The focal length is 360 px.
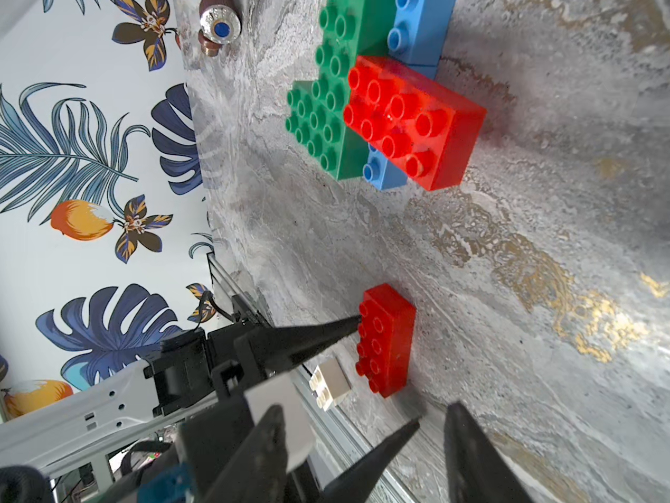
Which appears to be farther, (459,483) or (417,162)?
(417,162)

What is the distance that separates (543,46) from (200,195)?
74.4 centimetres

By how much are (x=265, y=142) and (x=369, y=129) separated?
24.4 centimetres

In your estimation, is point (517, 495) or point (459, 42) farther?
point (459, 42)

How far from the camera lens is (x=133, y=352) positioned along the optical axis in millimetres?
797

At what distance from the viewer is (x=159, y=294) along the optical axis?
0.79m

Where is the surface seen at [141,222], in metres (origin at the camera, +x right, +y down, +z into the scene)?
(-0.377, -0.057, 0.740)

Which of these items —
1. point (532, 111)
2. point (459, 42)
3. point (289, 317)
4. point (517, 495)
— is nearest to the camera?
point (517, 495)

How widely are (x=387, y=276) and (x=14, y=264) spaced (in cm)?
72.5

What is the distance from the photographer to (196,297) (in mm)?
828

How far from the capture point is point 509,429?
6.98 inches

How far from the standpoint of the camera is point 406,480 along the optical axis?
27.9cm

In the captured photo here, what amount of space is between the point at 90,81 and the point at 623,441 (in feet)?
2.71

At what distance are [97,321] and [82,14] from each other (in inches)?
20.48

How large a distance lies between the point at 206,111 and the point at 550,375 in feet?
1.88

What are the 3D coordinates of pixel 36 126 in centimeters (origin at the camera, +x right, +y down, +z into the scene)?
(-49.9, -19.9, 63.6)

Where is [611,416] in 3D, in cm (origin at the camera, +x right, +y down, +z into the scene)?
(10.7, 5.9, 13.2)

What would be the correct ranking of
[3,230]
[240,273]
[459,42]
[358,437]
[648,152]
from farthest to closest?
[3,230]
[240,273]
[358,437]
[459,42]
[648,152]

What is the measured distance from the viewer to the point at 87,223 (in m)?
0.70

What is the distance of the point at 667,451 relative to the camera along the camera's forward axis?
11.8cm

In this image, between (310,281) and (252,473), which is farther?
(310,281)

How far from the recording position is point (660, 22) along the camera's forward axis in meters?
0.09

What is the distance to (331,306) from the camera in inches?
12.83
